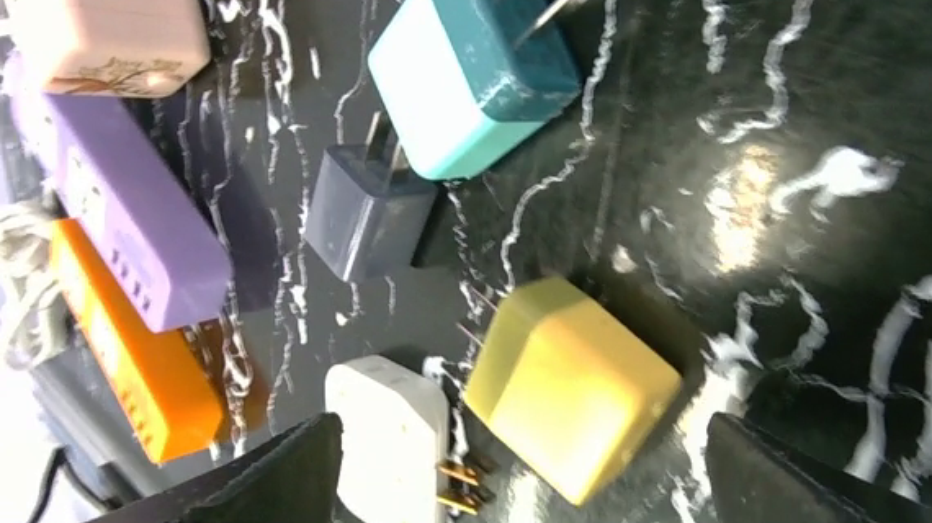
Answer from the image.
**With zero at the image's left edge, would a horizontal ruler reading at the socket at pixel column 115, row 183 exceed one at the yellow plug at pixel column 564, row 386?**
no

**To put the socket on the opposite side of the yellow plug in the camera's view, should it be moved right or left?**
right

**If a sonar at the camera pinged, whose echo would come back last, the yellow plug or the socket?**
the socket

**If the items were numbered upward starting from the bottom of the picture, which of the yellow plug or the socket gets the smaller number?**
the yellow plug

